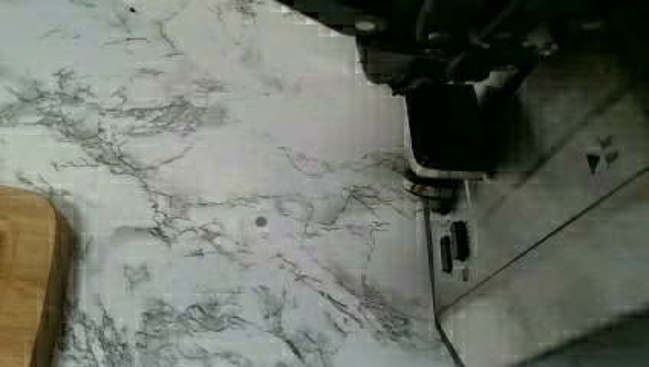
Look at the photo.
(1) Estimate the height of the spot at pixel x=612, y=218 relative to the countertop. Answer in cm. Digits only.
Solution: 13.9
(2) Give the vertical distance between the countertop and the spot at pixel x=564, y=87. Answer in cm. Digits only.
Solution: 13.9
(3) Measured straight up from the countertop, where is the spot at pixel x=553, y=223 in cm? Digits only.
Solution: 12.0
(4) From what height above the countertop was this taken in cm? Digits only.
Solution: 23.0
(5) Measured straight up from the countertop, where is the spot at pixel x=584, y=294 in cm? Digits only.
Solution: 11.7
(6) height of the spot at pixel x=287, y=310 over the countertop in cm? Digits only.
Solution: 0.0
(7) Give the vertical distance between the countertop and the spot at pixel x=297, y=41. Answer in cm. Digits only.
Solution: 0.0
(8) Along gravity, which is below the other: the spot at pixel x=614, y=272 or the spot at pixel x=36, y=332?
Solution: spot at pixel x=36, y=332
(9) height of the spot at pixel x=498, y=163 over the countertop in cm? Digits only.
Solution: 10.0
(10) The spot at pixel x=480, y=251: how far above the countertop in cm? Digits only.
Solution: 7.5
